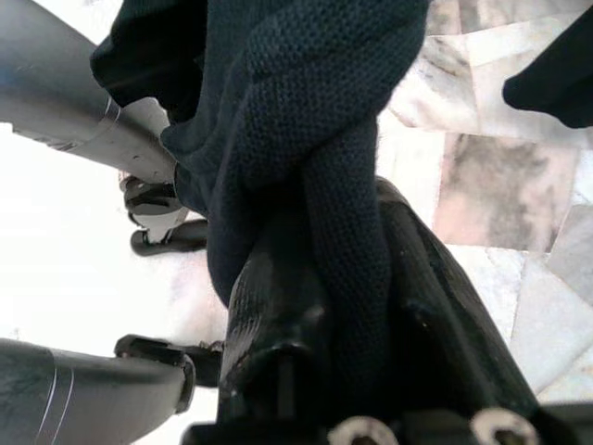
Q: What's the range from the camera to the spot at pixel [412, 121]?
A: 94.5 centimetres.
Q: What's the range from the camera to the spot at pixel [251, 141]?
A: 6.1 centimetres.
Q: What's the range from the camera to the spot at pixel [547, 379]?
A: 76.9 centimetres.
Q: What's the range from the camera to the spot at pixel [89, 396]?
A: 27.1 centimetres.
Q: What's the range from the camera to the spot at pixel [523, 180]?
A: 91.1 centimetres.
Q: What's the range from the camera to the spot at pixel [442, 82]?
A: 99.1 centimetres.
